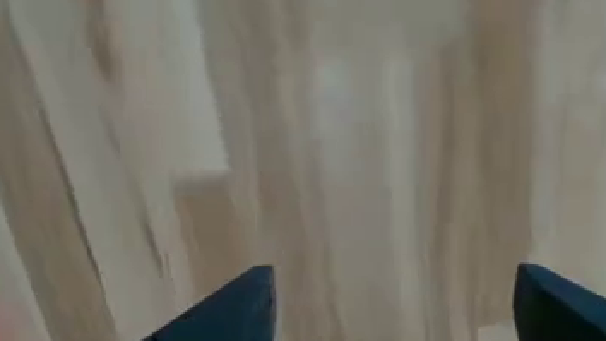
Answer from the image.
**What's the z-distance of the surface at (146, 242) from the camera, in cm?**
32.9 centimetres or so.

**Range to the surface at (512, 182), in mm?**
It's roughly 295 millimetres from the lens.

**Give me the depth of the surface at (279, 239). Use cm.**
Maybe 32.1 centimetres.

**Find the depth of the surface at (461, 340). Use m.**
0.333 metres from the camera.

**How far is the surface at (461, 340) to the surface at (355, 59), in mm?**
Looks like 184 millimetres.

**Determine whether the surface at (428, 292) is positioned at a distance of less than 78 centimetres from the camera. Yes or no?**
Yes

